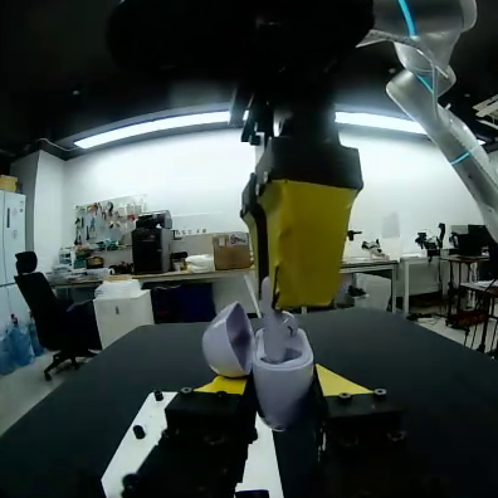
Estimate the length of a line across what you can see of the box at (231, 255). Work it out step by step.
Real span ≈ 33.0 cm
Endpoints: (230, 233), (233, 268)
Span in the image = sqrt((233 - 230)^2 + (268 - 233)^2) = 35 px
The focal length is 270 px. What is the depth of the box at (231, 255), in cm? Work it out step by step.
Depth = focal length * real span / span in the image = 270 * 33.0 / 35 = 254.6 cm
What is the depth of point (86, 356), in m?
1.923
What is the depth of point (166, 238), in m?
2.589
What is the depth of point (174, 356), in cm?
44.7
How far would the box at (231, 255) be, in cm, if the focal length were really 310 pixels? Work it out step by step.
Depth = focal length * real span / span in the image = 310 * 33.0 / 35 = 292.3 cm
